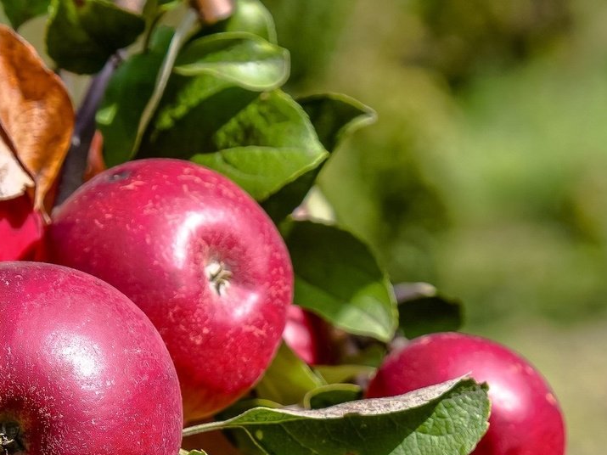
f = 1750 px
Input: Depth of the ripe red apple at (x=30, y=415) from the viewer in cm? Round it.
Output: around 41 cm
